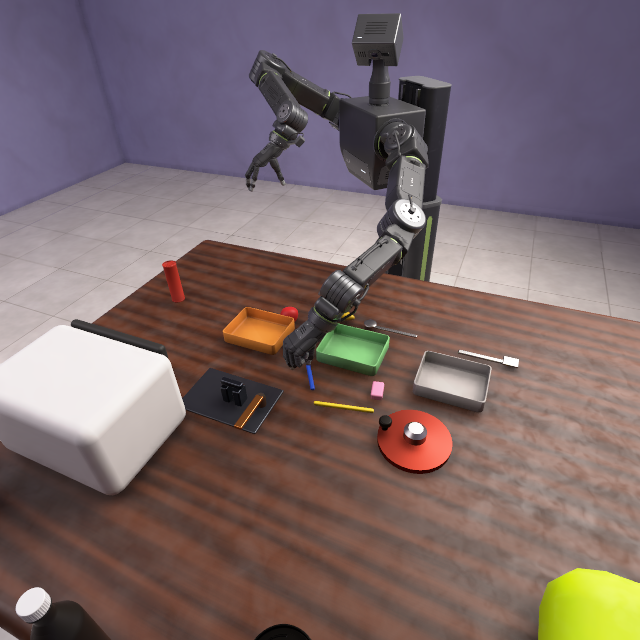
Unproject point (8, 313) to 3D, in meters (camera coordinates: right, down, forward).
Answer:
(-1.841, -0.038, 2.597)

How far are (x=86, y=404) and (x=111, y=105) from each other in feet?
15.532

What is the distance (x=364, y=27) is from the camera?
1.193 meters

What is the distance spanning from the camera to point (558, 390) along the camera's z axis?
3.165ft

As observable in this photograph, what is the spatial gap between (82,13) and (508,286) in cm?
442.2

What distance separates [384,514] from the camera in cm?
75.1

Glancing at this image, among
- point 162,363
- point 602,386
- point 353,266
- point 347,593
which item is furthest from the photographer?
point 602,386

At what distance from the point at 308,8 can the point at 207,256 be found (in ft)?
9.023

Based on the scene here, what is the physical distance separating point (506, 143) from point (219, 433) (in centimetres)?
321.6

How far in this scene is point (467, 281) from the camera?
2.725 meters

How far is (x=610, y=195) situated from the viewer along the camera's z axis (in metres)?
3.165

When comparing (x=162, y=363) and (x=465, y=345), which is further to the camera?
(x=465, y=345)

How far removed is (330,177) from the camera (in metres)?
3.959

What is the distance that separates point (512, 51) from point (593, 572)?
3292 millimetres

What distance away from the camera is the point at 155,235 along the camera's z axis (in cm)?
336.8

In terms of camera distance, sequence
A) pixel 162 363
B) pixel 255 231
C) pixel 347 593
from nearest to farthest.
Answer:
pixel 347 593 < pixel 162 363 < pixel 255 231

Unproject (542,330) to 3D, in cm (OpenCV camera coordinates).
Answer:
(57.2, 2.7, 113.0)

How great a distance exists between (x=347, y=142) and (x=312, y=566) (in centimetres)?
124.8

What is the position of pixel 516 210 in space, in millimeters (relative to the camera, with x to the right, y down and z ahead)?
(1557, -867, 3481)

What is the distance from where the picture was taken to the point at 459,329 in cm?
114.3

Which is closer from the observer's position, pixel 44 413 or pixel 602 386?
pixel 44 413

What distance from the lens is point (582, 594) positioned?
531mm

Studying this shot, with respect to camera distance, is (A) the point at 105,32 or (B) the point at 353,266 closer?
(B) the point at 353,266
